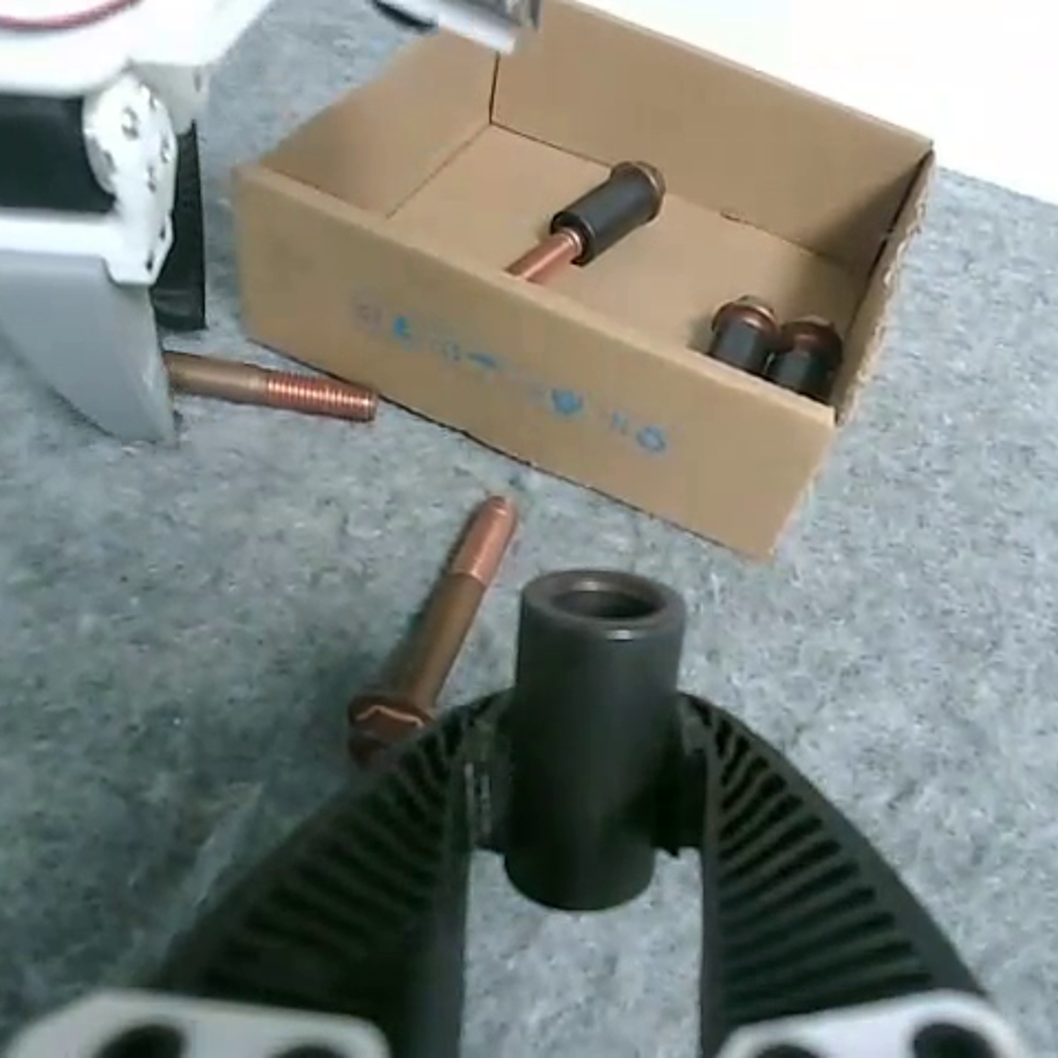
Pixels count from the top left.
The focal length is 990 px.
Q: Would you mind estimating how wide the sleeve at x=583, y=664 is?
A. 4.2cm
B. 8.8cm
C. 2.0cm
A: C
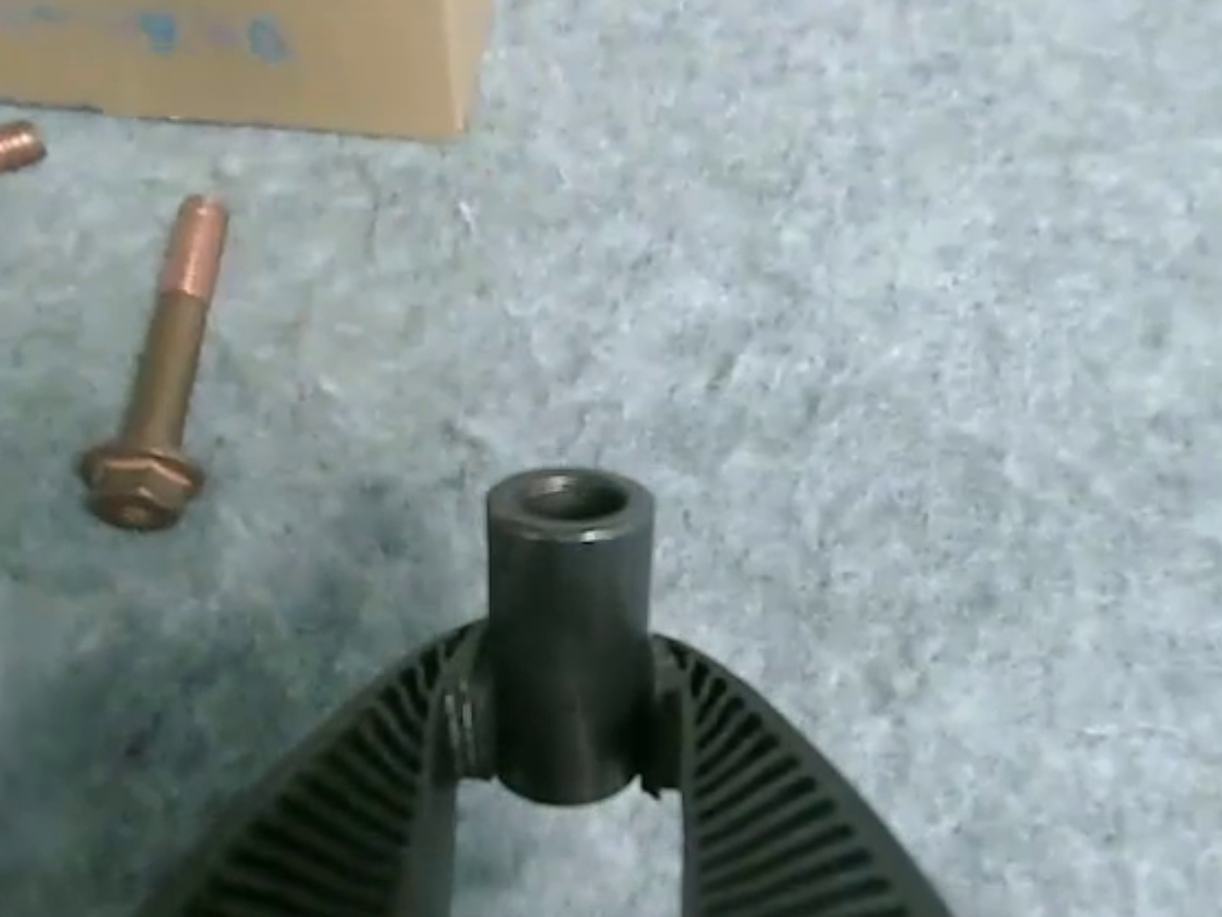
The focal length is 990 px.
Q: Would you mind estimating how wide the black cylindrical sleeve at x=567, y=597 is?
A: 1.8cm
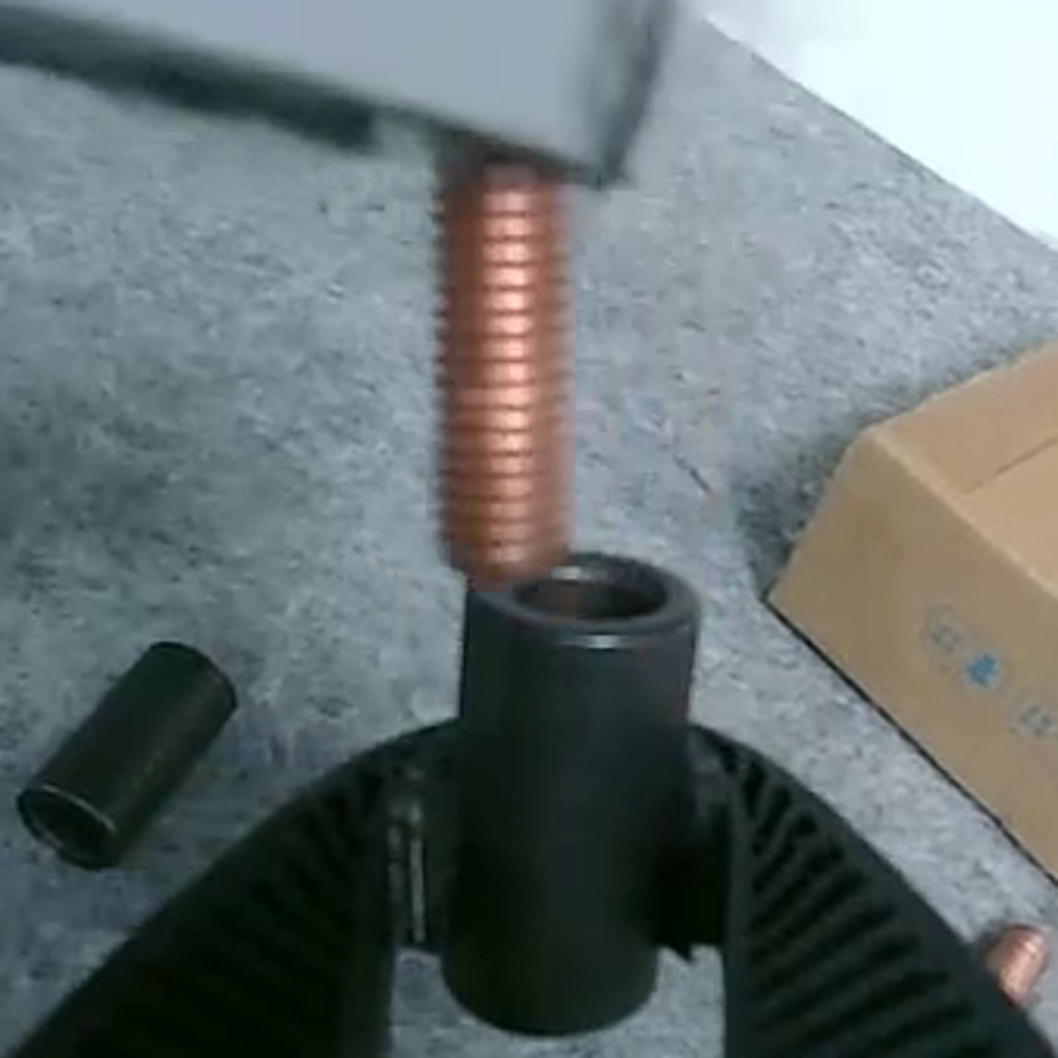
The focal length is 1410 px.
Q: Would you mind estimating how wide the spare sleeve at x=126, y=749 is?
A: 1.8cm
